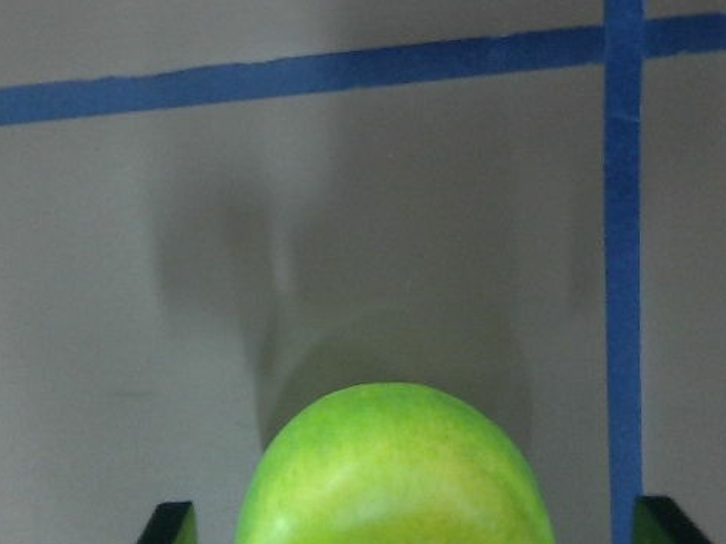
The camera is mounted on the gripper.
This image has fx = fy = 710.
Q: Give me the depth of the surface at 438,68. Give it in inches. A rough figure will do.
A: About 7 inches.
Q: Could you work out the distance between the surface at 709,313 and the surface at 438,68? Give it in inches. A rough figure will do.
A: 4 inches or so.
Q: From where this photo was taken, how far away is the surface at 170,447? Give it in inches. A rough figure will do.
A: Approximately 8 inches.
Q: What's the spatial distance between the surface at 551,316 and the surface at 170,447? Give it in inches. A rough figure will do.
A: Best guess: 5 inches.
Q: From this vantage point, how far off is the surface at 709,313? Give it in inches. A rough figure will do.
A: Looks like 8 inches.
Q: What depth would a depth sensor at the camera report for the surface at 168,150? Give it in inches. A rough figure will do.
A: Depth: 7 inches.
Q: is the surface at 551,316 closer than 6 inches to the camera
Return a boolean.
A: false
